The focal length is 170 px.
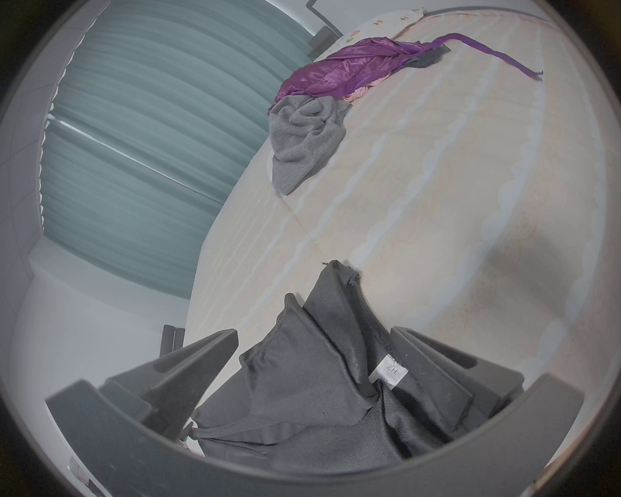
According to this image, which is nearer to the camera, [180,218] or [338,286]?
[338,286]

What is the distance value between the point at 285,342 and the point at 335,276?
0.102 m

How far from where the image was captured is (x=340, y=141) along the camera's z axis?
25.5 cm

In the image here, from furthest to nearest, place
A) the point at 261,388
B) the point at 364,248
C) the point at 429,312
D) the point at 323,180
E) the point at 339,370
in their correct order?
the point at 323,180 → the point at 261,388 → the point at 364,248 → the point at 339,370 → the point at 429,312

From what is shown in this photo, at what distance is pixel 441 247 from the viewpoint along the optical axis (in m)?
0.104

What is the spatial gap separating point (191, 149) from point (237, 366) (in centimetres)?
161.8

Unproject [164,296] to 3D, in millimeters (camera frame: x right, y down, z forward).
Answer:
(-2190, 716, 1982)

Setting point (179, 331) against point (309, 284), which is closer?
point (309, 284)

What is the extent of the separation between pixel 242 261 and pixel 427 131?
41.2 cm

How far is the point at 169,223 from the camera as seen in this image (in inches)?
56.44

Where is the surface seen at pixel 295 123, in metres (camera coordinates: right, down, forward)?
(-0.027, -0.221, 0.254)

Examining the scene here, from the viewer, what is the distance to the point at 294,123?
25.6 cm

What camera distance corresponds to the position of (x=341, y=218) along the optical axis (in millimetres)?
192

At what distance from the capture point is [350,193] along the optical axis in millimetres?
195

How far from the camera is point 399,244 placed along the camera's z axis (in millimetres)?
130

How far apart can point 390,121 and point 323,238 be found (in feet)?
0.634

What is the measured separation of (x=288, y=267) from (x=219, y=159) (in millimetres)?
1491

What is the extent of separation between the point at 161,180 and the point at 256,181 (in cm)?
131.9

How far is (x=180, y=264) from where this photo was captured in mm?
1794

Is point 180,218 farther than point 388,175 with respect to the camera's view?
Yes

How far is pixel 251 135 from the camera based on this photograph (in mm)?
1209

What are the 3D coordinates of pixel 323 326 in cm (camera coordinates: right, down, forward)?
(1.3, 7.2, 14.5)

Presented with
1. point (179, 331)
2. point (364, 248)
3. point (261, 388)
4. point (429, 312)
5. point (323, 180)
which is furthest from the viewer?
point (179, 331)
